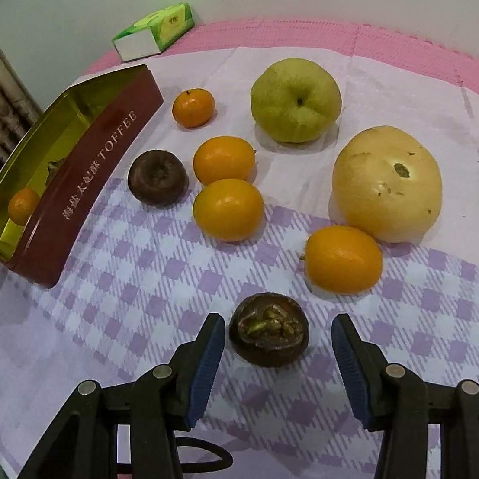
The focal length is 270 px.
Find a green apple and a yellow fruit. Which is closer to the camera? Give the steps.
Green apple: pixel (294, 99), depth ~ 15.5 cm
Yellow fruit: pixel (342, 257), depth ~ 12.2 cm
Comparison: 12.2 < 15.5
Closer: yellow fruit
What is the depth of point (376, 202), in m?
0.12
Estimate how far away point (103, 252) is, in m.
0.17
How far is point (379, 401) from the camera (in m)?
0.07
